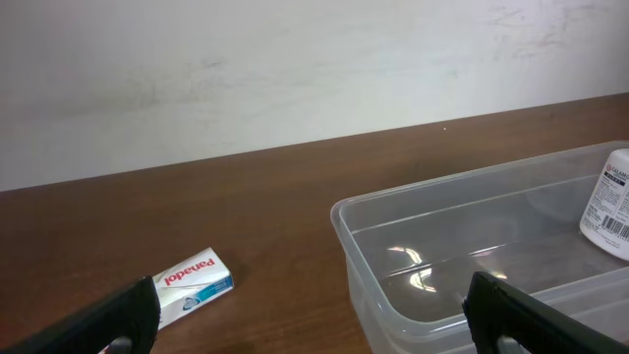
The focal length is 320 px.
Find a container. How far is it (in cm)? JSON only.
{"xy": [487, 219], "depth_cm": 31.3}
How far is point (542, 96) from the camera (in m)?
0.688
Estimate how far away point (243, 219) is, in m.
0.426
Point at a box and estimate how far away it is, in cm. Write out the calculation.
Pixel: (198, 280)
Opposite edges: (175, 265), (198, 307)
Apparent size = sqrt((198 - 175)**2 + (307 - 265)**2) = 48 px
Real size ~ 4.6 cm
Depth = focal length * real size / apparent size = 320 * 4.6 / 48 = 30.7 cm
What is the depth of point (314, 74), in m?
0.576
